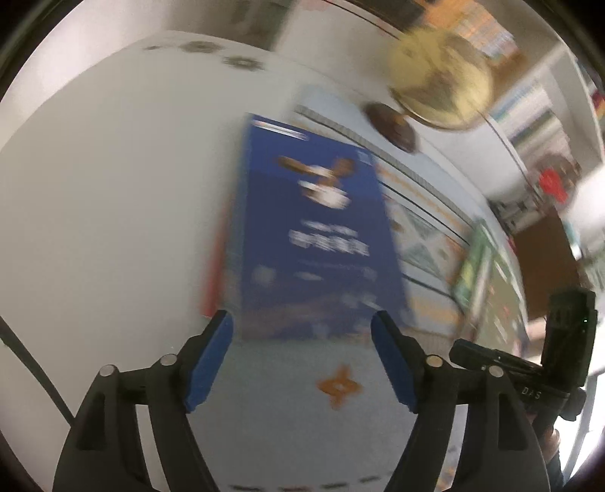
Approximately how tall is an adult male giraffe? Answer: About five to six metres
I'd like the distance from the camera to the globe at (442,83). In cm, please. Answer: Approx. 21.9 cm
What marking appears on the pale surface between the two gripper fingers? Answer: There is an orange, four-pointed, flower-like motif on it.
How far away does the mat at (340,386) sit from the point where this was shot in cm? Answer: Approx. 16.7 cm
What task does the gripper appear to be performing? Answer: Reaching for a book
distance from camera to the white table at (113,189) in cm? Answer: Approx. 14.9 cm
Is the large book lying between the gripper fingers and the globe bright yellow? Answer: No, the cover of that book is dark blue.
